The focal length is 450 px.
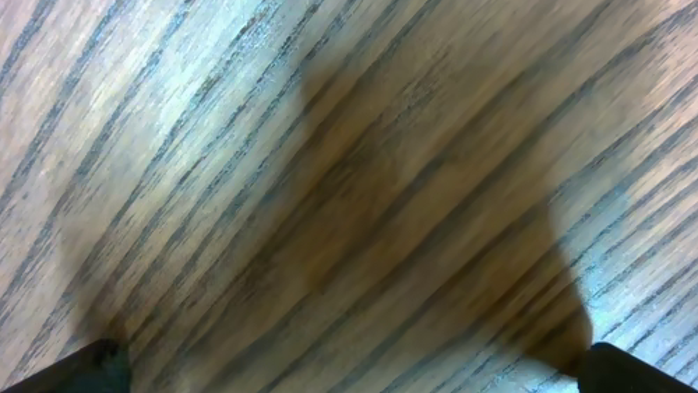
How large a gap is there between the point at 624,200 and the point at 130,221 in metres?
0.098

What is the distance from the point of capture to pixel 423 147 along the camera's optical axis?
0.085 metres

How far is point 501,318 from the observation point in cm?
9.5

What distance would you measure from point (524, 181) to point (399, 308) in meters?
0.036

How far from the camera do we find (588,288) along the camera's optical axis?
0.304 ft

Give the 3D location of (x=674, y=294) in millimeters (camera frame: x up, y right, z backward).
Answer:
(-21, 69, -93)

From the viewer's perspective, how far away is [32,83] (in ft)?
0.275

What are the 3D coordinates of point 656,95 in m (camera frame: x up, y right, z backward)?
(0.019, 0.058, -0.082)

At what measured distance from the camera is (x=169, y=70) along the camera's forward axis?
0.083m

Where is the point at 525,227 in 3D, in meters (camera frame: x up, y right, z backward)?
(-0.006, 0.035, -0.089)

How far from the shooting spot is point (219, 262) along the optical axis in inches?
3.64

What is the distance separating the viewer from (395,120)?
0.084m

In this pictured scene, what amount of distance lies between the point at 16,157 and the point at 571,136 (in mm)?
106

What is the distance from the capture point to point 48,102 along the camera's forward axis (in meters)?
0.085

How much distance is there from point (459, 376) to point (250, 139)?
0.068m

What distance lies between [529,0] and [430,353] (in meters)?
0.072

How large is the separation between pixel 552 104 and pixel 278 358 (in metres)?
0.076

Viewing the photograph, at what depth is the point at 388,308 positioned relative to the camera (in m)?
0.095
